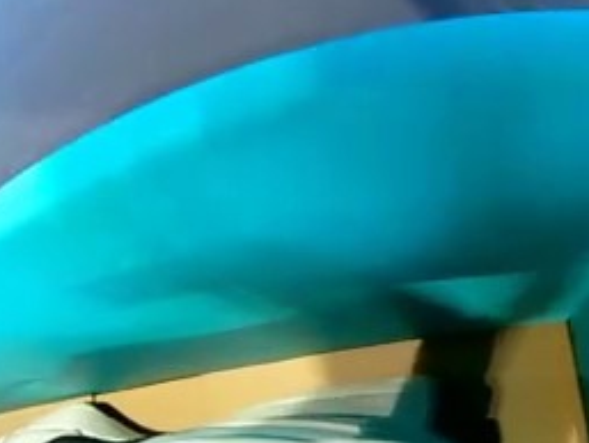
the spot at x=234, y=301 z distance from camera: 11.1 cm
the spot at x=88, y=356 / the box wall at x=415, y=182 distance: 12.1 cm
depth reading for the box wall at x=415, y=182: 6.9 cm
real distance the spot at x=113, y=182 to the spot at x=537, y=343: 14.7 cm
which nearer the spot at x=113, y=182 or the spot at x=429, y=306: the spot at x=113, y=182
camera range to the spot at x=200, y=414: 18.8 cm
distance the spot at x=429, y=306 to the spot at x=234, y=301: 5.4 cm
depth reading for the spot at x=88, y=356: 14.2 cm
